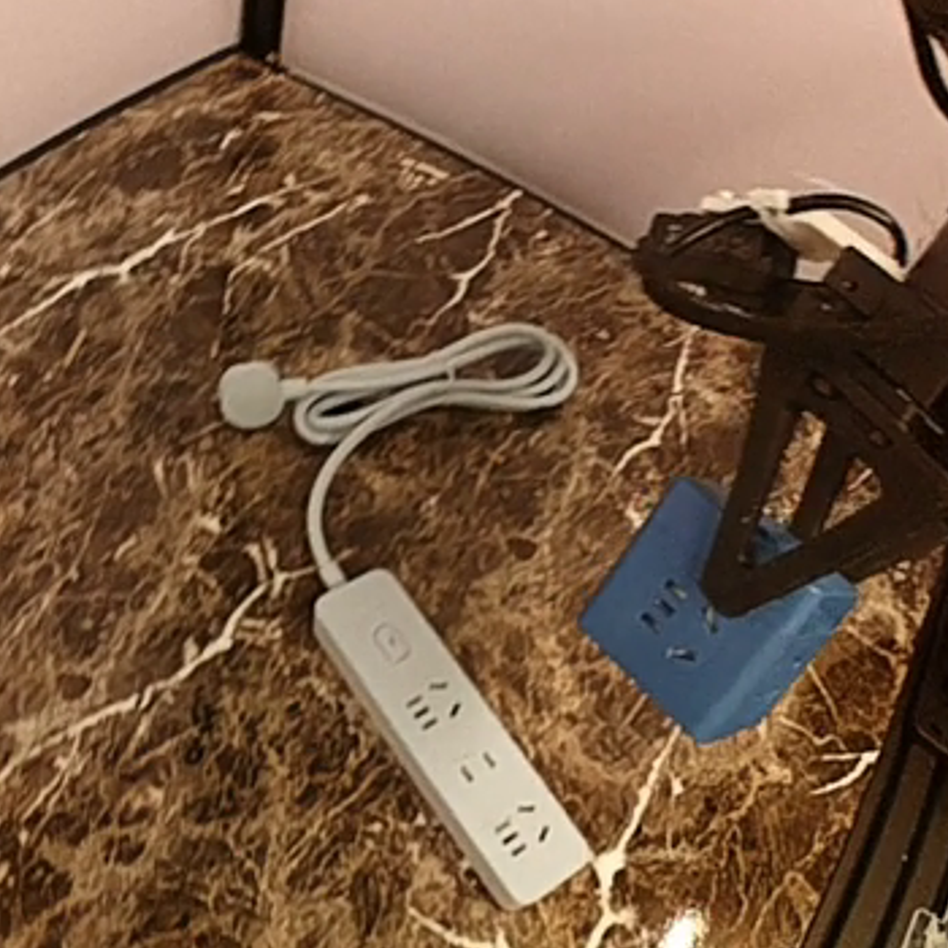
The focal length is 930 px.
**Suppose the white power strip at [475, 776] and the blue cube plug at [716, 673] traded spots. Would the white power strip then be nearer the camera than the blue cube plug?
[a] no [b] yes**
[b] yes

**Would the claim 'the white power strip sits to the left of the blue cube plug from the camera's view' be a mistake?
[a] yes [b] no**
[b] no

**If this photo is mirrored horizontally, which side of the blue cube plug will the white power strip be on, left or right?
[a] left [b] right**
[b] right

